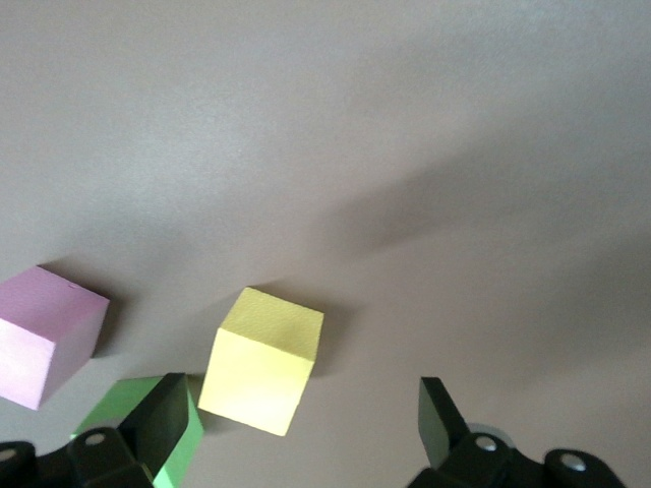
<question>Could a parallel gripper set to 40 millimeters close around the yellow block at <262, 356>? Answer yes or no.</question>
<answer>no</answer>
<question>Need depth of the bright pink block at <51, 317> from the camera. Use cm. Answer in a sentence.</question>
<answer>In this image, the depth of the bright pink block at <51, 317> is roughly 25.9 centimeters.</answer>
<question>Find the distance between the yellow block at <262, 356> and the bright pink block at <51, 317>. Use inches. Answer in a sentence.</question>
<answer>The yellow block at <262, 356> and the bright pink block at <51, 317> sit about 5.8 inches from each other.</answer>
